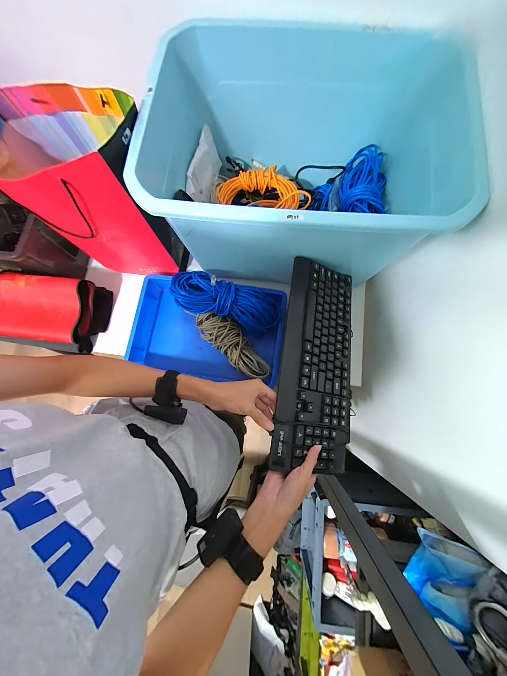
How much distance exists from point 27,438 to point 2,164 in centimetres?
59.6

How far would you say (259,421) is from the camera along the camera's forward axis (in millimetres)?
415

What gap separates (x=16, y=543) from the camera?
150mm

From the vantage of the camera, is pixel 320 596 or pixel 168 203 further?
pixel 320 596

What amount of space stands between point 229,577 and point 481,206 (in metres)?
0.687

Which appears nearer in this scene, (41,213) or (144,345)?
(41,213)

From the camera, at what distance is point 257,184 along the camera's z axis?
67.9 centimetres

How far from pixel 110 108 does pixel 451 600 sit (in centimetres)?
98.6

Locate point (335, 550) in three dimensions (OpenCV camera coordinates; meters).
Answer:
(0.209, 0.540, 0.579)

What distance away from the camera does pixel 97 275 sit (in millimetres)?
770

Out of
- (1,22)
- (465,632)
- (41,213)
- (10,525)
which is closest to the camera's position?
(10,525)

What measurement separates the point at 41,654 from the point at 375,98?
3.250 ft

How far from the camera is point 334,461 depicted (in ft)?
1.416

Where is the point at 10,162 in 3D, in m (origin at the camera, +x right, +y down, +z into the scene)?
(-0.501, -0.361, 0.468)

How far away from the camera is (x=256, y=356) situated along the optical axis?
68.4 centimetres

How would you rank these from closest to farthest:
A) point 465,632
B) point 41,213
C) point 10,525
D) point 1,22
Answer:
point 10,525 < point 465,632 < point 41,213 < point 1,22

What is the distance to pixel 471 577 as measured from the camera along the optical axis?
316mm

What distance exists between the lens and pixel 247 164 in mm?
734

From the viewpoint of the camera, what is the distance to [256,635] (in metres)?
1.072

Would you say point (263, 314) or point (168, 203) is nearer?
point (168, 203)

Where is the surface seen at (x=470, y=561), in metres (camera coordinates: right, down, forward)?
(0.309, 0.318, 0.324)

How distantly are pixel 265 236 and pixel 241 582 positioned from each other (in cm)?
56.1

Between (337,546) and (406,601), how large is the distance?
1.213ft
